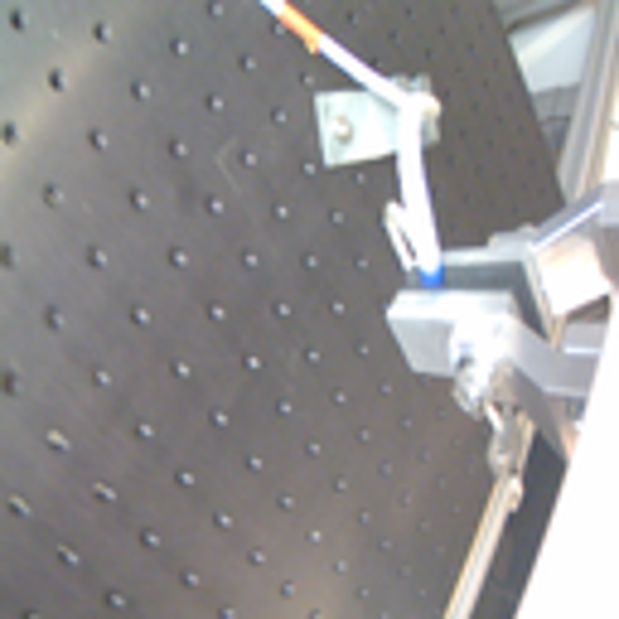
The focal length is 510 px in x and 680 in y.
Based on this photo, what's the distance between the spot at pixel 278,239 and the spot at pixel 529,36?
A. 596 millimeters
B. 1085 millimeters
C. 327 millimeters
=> B.
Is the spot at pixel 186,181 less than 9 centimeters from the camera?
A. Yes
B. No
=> B.
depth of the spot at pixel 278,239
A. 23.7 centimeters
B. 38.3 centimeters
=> A.
